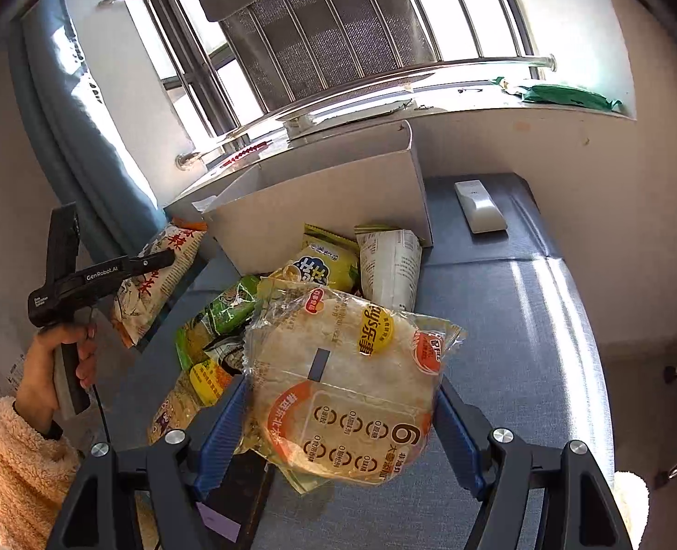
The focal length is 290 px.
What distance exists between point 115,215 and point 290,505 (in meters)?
0.78

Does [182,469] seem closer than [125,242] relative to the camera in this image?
Yes

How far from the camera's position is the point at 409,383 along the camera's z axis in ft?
0.32

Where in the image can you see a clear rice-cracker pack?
(342, 381)

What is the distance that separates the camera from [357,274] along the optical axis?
11.20 inches

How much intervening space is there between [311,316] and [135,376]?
0.39 meters

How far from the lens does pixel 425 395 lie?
0.312 ft

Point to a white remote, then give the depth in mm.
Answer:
[480,207], 306 mm

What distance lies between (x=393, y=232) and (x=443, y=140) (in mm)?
292

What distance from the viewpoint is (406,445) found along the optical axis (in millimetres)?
87

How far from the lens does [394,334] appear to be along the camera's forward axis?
0.11m

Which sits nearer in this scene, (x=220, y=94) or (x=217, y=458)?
(x=217, y=458)

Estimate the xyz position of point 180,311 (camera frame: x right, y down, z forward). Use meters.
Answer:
(-0.261, 0.056, 0.417)

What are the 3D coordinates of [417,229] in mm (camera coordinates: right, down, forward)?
(89, -53, 313)

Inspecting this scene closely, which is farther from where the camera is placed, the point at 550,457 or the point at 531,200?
the point at 531,200

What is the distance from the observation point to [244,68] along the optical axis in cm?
79.0

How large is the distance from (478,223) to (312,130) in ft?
1.74

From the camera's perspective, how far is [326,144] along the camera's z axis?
45.9cm

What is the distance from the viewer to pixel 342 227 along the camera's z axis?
0.33 m
